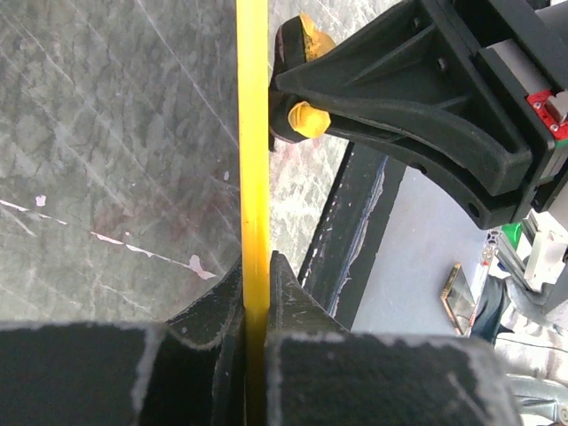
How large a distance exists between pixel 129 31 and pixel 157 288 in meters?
0.191

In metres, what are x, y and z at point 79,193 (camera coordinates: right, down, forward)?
(-0.138, -0.013, 0.257)

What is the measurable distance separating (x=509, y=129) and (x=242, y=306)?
110 millimetres

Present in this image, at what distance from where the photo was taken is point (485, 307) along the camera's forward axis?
1.064 metres

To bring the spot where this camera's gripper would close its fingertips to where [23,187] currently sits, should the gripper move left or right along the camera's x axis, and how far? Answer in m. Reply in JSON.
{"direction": "left", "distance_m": 0.155}

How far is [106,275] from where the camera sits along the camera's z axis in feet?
0.907

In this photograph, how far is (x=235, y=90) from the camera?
33.0cm

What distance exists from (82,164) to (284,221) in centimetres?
19.8

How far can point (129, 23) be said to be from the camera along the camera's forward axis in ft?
0.861

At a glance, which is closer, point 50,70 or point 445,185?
point 445,185

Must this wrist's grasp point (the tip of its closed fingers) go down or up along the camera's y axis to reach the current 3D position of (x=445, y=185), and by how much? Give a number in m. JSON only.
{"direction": "up", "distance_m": 0.031}

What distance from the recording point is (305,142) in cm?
39.6

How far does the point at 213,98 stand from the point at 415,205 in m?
0.368

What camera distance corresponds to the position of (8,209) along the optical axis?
23.1 cm

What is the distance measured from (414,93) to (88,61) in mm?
208

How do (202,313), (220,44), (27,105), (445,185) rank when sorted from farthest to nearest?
(220,44) > (27,105) > (445,185) > (202,313)

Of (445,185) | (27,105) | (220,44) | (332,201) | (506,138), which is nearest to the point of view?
(506,138)

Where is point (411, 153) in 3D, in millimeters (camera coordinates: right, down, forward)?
(61, -28, 182)

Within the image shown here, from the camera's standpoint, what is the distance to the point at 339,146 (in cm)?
43.4

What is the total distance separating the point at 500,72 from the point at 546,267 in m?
1.090

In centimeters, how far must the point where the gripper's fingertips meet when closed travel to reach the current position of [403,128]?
8.3

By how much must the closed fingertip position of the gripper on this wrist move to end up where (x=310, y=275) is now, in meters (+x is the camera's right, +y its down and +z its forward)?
(0.036, 0.052, 0.280)

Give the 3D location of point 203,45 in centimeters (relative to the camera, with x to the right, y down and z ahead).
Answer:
(-6.4, -13.3, 30.3)

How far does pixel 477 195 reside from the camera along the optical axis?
161 mm

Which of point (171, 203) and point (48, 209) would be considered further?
point (171, 203)

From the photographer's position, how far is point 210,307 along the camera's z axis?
0.292 ft

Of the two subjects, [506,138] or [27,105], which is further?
[27,105]
